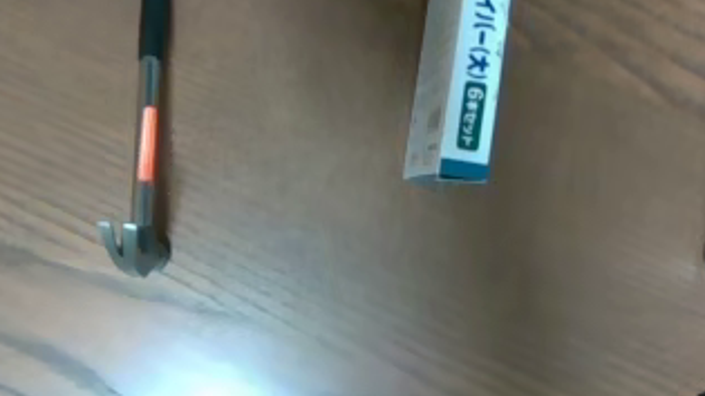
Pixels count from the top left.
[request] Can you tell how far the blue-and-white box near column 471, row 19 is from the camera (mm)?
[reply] Its depth is about 298 mm.
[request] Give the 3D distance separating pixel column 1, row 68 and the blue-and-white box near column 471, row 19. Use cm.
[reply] Roughly 23.5 cm.
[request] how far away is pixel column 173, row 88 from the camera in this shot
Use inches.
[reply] Maybe 14.3 in.
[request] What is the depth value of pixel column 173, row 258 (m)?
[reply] I'd estimate 0.364 m.
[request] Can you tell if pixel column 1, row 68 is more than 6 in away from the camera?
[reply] Yes
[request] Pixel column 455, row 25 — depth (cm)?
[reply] Looks like 30.7 cm.
